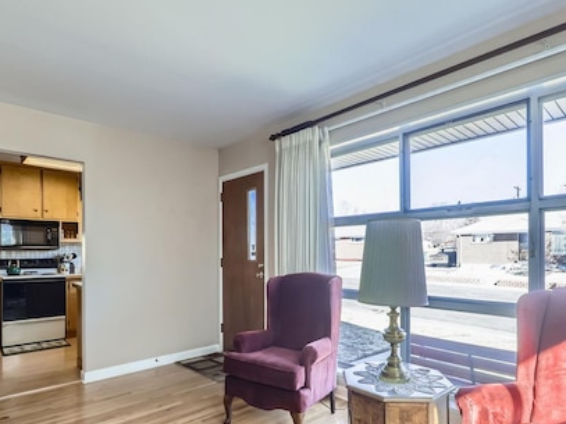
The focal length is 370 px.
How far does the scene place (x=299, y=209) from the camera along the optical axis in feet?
10.9

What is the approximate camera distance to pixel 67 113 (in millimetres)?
3589

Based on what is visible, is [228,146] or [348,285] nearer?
[348,285]

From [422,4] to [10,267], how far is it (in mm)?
5570

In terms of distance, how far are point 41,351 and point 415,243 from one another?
4.84 m

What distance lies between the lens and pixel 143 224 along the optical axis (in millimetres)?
4061

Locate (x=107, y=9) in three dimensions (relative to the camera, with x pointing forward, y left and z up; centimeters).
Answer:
(214, 92, 105)

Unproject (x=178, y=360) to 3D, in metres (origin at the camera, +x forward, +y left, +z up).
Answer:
(4.08, 1.17, -1.70)

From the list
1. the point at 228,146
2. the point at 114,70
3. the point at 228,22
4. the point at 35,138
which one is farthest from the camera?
the point at 228,146

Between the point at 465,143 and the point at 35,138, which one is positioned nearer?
the point at 465,143

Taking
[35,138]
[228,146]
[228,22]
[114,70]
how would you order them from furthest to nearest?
[228,146] > [35,138] > [114,70] > [228,22]

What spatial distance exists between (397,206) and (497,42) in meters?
1.22

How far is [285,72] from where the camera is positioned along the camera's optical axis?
2.83 m

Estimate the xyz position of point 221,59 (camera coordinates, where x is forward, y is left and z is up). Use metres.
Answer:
(2.63, 0.40, 1.00)

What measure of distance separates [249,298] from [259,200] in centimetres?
109

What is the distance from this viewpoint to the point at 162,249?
4.17 metres

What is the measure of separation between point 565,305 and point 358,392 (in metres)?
1.08

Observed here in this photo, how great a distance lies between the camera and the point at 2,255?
16.4 ft

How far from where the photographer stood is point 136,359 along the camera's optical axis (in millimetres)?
3823

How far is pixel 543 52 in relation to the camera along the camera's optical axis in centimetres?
208

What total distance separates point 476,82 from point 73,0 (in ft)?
7.65

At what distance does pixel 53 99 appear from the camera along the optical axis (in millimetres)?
3279

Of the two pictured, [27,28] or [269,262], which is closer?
[27,28]
